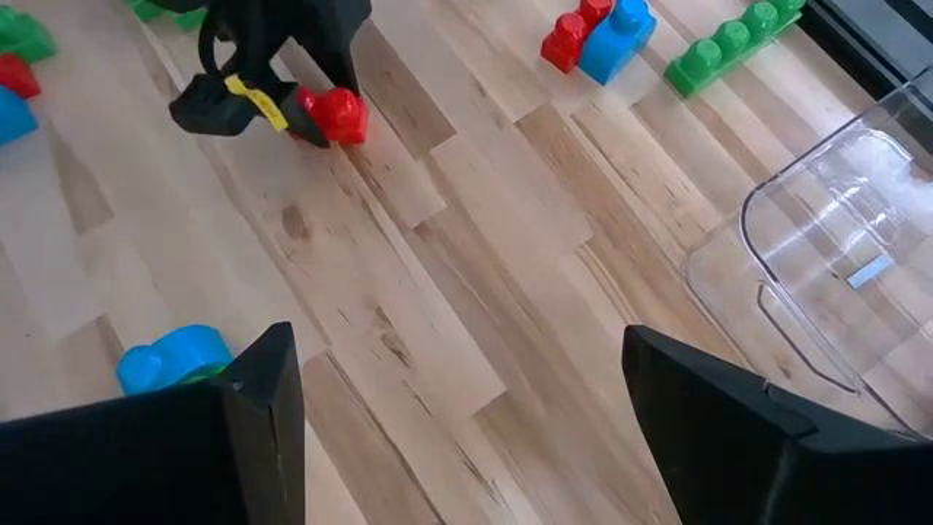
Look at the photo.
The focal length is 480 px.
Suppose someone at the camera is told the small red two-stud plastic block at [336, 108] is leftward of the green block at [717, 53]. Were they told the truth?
yes
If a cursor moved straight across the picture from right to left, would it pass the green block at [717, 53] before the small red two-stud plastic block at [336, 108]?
yes
